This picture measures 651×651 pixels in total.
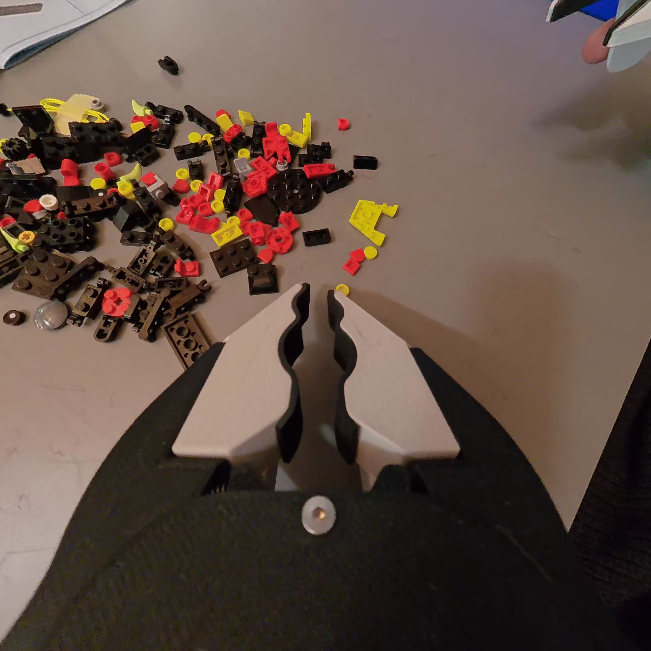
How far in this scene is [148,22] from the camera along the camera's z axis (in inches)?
8.27

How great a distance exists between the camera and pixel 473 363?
16.4cm

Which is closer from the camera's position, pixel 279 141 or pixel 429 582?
pixel 429 582

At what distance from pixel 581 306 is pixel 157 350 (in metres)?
0.250

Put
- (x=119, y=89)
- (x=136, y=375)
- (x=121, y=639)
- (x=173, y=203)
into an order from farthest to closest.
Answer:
1. (x=119, y=89)
2. (x=173, y=203)
3. (x=136, y=375)
4. (x=121, y=639)

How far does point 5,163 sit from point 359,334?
0.757ft

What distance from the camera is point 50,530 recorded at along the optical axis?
0.126 metres

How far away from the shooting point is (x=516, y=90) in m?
0.226

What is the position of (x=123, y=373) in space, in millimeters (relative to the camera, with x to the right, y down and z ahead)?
(-102, 24, 145)

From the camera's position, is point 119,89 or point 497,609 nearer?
point 497,609

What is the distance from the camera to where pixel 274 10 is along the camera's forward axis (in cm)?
22.6

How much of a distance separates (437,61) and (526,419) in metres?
0.273

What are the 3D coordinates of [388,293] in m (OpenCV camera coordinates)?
(0.037, -0.019, 0.171)

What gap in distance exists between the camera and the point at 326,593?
43 millimetres

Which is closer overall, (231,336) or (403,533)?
(403,533)

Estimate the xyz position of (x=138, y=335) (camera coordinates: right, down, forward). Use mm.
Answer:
(-94, 5, 144)

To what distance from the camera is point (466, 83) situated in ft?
0.734

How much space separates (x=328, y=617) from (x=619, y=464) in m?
0.202

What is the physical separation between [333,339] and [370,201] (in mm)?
92

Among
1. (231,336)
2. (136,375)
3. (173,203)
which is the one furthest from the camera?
(173,203)

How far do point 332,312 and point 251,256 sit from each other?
0.068m

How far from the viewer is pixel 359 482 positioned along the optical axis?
0.142 metres

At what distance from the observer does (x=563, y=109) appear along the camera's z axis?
226 mm
